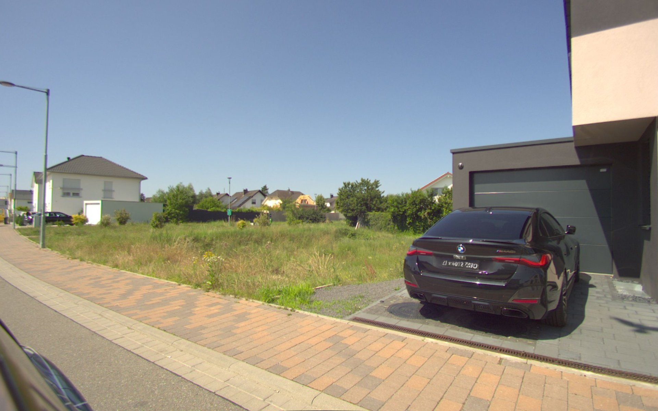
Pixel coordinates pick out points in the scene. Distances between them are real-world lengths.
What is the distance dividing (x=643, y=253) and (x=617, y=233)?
571 millimetres

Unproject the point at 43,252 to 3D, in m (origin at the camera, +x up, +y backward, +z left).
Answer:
(-1.78, -13.04, 10.71)

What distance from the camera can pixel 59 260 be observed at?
10.7 meters

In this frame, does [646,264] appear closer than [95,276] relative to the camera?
Yes

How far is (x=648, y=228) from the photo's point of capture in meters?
6.10

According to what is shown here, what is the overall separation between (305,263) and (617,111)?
536 inches

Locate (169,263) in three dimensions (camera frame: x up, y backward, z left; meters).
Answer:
(-1.63, -9.70, 4.39)

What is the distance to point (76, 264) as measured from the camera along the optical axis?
31.9 feet

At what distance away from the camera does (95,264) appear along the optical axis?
9.72 meters

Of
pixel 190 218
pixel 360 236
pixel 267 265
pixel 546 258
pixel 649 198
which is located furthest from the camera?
pixel 190 218

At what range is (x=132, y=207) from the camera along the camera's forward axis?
37.7m

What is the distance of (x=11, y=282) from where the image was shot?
7330mm

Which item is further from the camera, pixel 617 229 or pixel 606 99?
pixel 617 229

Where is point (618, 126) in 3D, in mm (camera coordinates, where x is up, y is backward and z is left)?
(1260, -5726, -4930)

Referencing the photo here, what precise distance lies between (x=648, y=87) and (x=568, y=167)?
8.70 feet

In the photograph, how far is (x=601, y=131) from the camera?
6.02m

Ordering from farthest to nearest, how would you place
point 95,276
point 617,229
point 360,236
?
point 360,236, point 95,276, point 617,229

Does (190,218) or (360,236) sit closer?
(360,236)

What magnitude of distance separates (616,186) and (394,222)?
118 feet

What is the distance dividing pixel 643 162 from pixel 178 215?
38887 mm

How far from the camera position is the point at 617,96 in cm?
520

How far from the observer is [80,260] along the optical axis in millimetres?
10460

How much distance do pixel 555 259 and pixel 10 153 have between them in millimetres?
38634
